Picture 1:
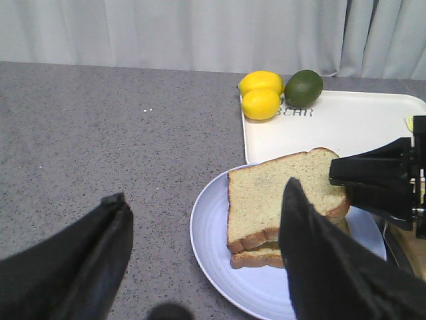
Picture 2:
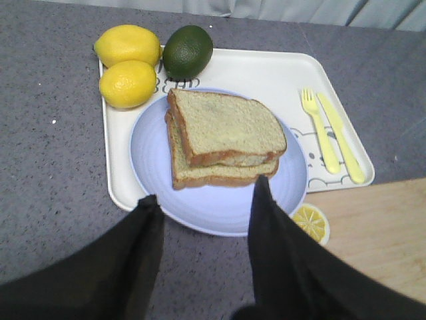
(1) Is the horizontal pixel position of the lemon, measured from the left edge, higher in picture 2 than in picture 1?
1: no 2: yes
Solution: 1
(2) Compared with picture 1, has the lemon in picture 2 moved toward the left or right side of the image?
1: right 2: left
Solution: 2
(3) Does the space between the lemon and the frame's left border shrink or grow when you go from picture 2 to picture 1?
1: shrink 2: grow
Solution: 2
